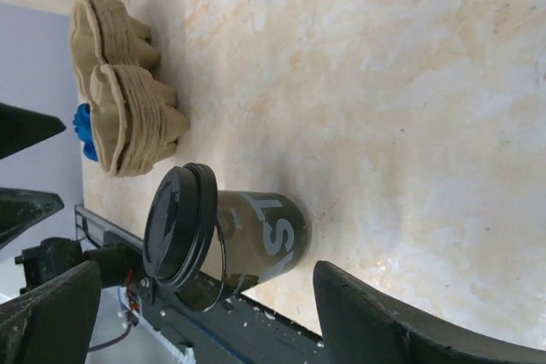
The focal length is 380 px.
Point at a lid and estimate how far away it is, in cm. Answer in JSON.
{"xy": [182, 219], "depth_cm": 23.0}
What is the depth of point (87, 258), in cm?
55.2
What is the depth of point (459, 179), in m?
0.203
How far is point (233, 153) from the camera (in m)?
0.362
